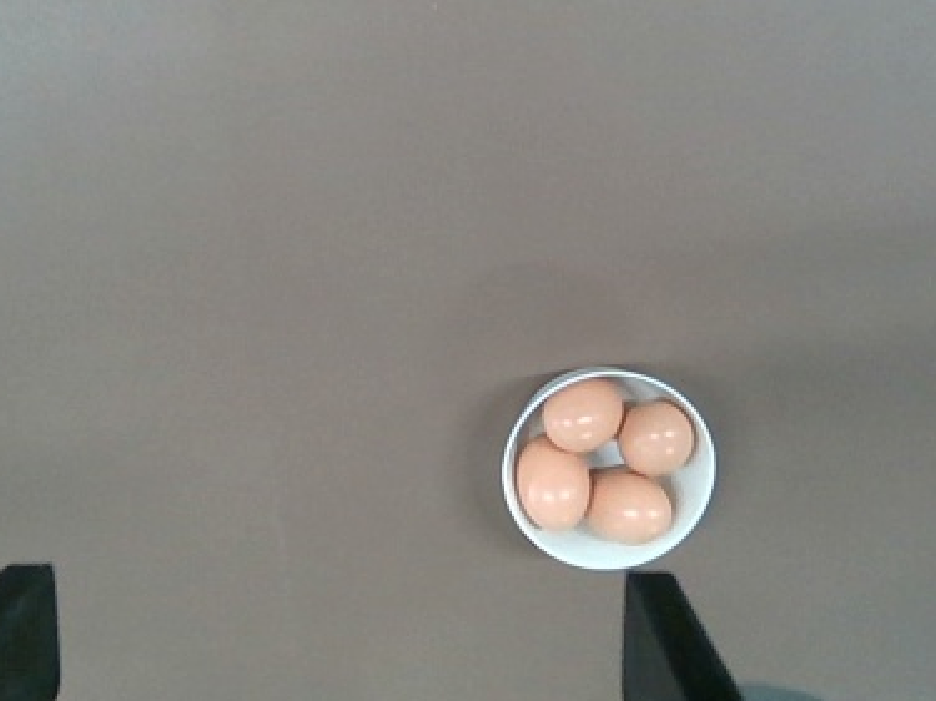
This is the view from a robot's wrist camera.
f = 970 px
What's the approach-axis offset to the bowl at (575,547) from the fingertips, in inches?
14.2 in
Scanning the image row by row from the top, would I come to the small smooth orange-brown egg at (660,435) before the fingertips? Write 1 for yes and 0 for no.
1
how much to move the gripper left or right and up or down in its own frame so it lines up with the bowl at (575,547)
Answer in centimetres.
right: 10.6 cm, down: 15.6 cm
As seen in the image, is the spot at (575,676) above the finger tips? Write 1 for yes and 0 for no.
0
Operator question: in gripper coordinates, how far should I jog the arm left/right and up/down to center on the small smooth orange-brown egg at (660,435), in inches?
right: 5.9 in, down: 3.5 in
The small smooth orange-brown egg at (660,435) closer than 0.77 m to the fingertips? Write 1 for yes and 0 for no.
1
